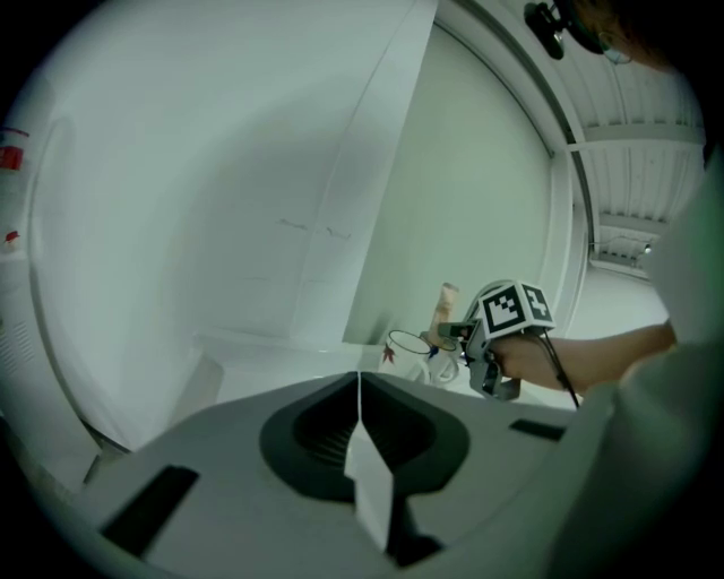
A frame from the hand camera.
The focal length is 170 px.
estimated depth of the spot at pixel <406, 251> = 19.6 inches
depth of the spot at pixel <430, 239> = 20.4 inches
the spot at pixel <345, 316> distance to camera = 12.1 inches
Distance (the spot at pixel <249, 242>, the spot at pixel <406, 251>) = 16.1 inches
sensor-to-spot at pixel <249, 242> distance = 9.0 inches
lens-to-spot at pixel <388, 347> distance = 10.6 inches
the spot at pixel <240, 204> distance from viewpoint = 8.3 inches
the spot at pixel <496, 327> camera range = 7.3 inches
